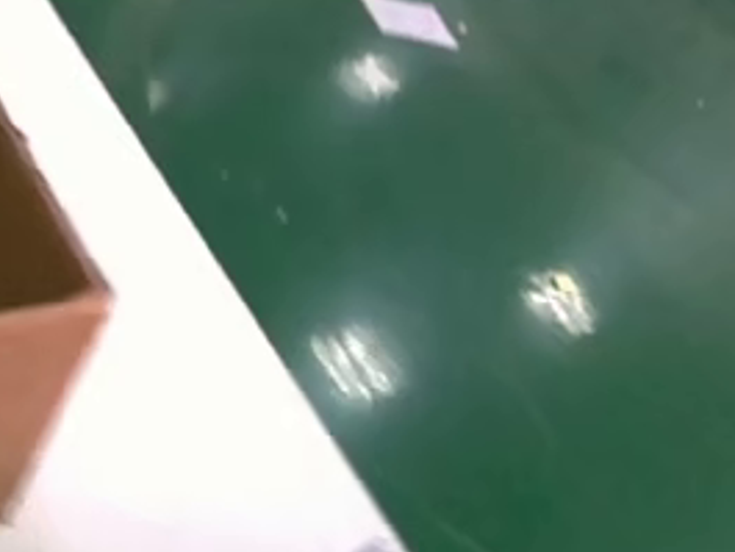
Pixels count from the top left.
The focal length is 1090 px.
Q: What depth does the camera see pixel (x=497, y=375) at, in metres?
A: 1.938 metres.
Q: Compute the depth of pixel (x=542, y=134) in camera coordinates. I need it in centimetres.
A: Pixel (x=542, y=134) sits about 268.1 centimetres away.
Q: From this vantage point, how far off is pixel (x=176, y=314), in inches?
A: Pixel (x=176, y=314) sits about 22.7 inches away.
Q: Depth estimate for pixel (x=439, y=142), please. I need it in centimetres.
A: Pixel (x=439, y=142) sits about 240.2 centimetres away.
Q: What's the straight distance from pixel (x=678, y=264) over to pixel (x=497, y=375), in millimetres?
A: Approximately 796 millimetres.
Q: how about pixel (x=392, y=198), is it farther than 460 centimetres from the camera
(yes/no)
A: No
